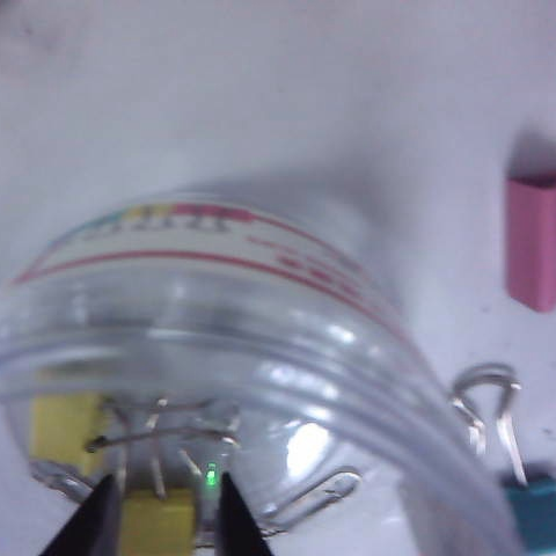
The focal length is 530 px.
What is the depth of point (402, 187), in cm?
10.7
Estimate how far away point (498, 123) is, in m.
0.102
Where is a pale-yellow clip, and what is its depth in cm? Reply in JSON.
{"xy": [159, 517], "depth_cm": 13.2}
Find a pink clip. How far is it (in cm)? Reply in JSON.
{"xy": [550, 236], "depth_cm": 9.9}
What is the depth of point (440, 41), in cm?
9.7
